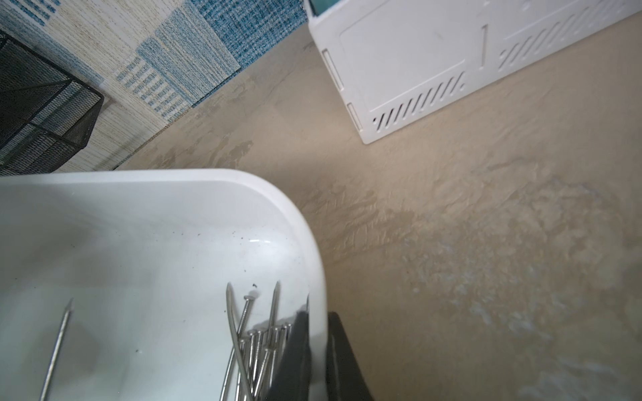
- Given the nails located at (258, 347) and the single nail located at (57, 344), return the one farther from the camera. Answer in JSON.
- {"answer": "single nail"}
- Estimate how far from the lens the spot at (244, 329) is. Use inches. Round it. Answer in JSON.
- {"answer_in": 5}
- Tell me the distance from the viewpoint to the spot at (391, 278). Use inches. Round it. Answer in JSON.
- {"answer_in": 5}
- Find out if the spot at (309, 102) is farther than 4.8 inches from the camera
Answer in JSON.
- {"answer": true}
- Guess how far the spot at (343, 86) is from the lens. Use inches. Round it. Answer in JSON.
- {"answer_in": 5}
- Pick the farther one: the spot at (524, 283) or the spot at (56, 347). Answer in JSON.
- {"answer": "spot at (56, 347)"}
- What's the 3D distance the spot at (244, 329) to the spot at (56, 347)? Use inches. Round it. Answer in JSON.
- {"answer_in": 5}
